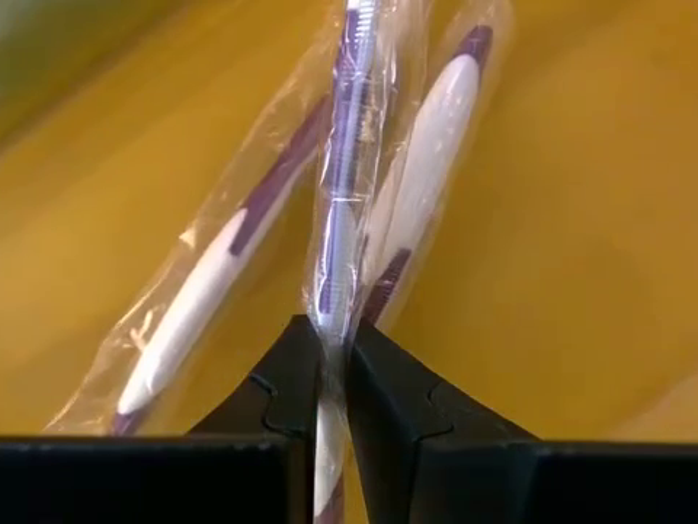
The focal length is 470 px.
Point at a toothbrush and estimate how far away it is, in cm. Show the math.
Location: (227, 255)
Edges: (201, 255), (236, 278)
Apparent span = √((236 − 201)² + (278 − 255)²) = 42 px
Physical span ≈ 1.0 cm
Depth = focal length × physical span ÷ apparent span = 470 × 1.0 ÷ 42 = 11.2 cm
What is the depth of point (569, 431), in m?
0.12
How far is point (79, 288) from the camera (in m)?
0.12
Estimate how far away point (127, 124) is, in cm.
12.7
